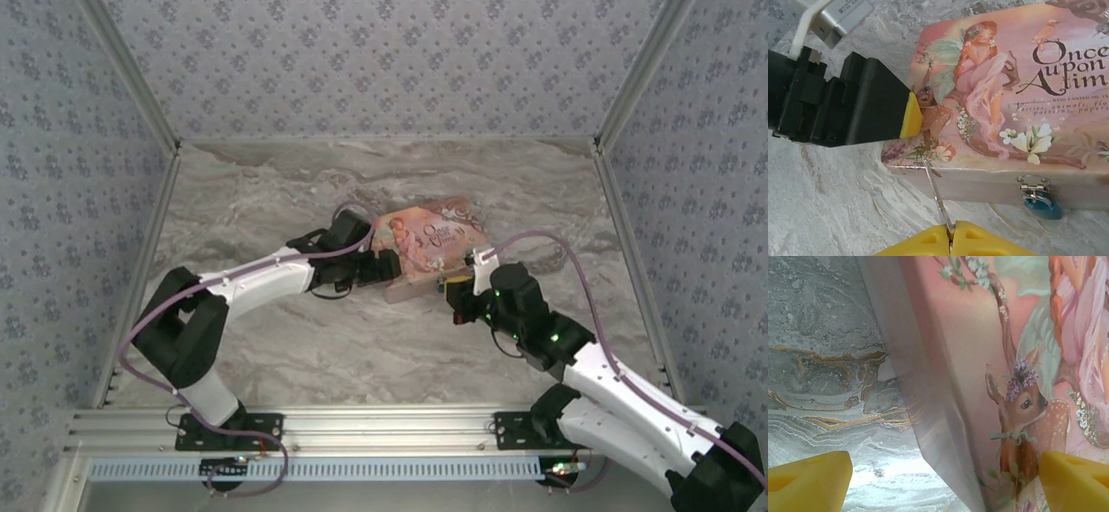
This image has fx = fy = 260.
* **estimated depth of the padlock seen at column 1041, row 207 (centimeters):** 19.2
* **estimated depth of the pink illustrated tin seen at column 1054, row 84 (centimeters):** 20.0
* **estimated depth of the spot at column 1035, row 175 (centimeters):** 17.1
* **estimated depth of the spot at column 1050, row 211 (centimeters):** 19.5
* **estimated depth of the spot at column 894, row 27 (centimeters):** 49.0
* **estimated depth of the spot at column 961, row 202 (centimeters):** 26.5
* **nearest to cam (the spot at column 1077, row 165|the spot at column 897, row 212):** spot at column 1077, row 165
